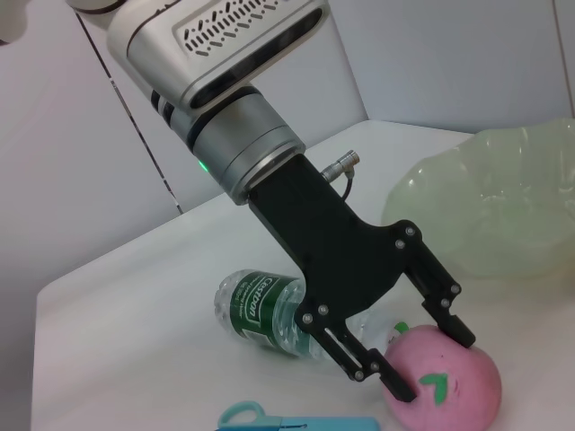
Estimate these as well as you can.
(1) When you look at this picture and think about how far things are from the camera, which would you say is nearer, the surface at (106, 183) or the surface at (479, 298)?
Solution: The surface at (479, 298)
(2) Who is nearer to the camera, the surface at (375, 247) or the surface at (229, 46)?
Solution: The surface at (229, 46)
(3) how much farther is the surface at (91, 416) compared to the surface at (210, 60)
Solution: Around 23.1 cm
